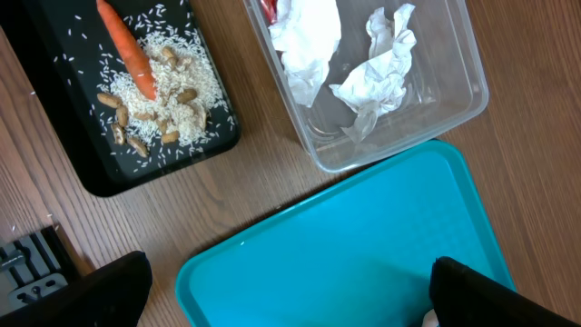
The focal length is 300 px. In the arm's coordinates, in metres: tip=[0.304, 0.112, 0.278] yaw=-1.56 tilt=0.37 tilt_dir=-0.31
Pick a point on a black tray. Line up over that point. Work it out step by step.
Black tray: pixel (37, 21)
Spot straight below the gripper: (264, 167)
Gap right in the image ≈ -0.254 m
Gap up in the image ≈ 0.166 m
Image right, in the arm's axes = (cos(yaw), sin(yaw)) = (cos(-1.56), sin(-1.56)) = (0.011, -1.000)
Image up, in the arm's axes = (-sin(yaw), cos(yaw)) = (1.000, 0.011)
Move = gap right × image right + gap up × image up = -0.254 × (0.011, -1.000) + 0.166 × (1.000, 0.011) = (0.163, 0.256) m
Goal = tip + move = (0.304, 0.112) + (0.163, 0.256) = (0.467, 0.368) m
Length of the move = √(0.163² + 0.256²) = 0.303 m
Already lined up (within 0.02 m)? 0.303 ≥ 0.02, so no
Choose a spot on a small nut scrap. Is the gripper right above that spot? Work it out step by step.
Small nut scrap: pixel (133, 142)
Spot straight below the gripper: (264, 167)
Gap right in the image ≈ -0.156 m
Gap up in the image ≈ 0.031 m
Image right, in the arm's axes = (cos(yaw), sin(yaw)) = (cos(-1.56), sin(-1.56)) = (0.011, -1.000)
Image up, in the arm's axes = (-sin(yaw), cos(yaw)) = (1.000, 0.011)
Move = gap right × image right + gap up × image up = -0.156 × (0.011, -1.000) + 0.031 × (1.000, 0.011) = (0.029, 0.156) m
Goal = tip + move = (0.304, 0.112) + (0.029, 0.156) = (0.333, 0.268) m
Length of the move = √(0.029² + 0.156²) = 0.159 m
Lined up (within 0.02 m)? 0.159 ≥ 0.02, so no
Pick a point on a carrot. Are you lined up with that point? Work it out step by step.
Carrot: pixel (136, 60)
Spot straight below the gripper: (264, 167)
Gap right in the image ≈ -0.141 m
Gap up in the image ≈ 0.121 m
Image right, in the arm's axes = (cos(yaw), sin(yaw)) = (cos(-1.56), sin(-1.56)) = (0.011, -1.000)
Image up, in the arm's axes = (-sin(yaw), cos(yaw)) = (1.000, 0.011)
Move = gap right × image right + gap up × image up = -0.141 × (0.011, -1.000) + 0.121 × (1.000, 0.011) = (0.119, 0.142) m
Goal = tip + move = (0.304, 0.112) + (0.119, 0.142) = (0.423, 0.254) m
Length of the move = √(0.119² + 0.142²) = 0.185 m
Lined up (within 0.02 m)? 0.185 ≥ 0.02, so no
